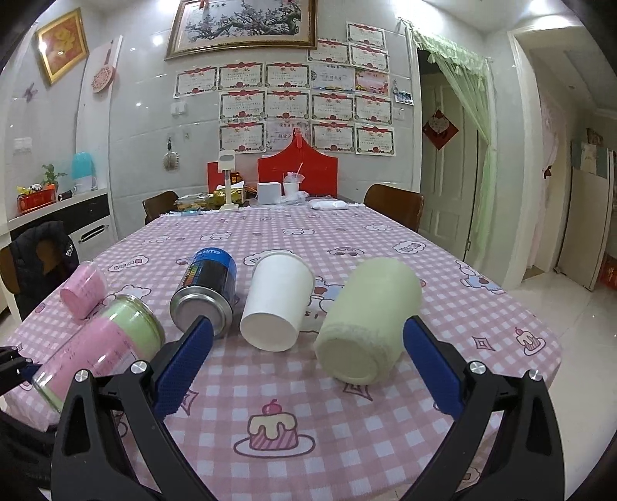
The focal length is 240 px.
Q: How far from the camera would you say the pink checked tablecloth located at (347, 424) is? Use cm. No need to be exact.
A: 14 cm
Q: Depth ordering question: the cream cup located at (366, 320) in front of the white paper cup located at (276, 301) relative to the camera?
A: yes
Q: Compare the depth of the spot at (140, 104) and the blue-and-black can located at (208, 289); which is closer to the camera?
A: the blue-and-black can located at (208, 289)
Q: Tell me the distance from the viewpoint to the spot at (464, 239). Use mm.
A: 1903 mm
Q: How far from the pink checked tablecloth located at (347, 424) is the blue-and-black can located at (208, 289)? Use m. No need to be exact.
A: 0.16 m
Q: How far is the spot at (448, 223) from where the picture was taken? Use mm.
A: 2034 mm
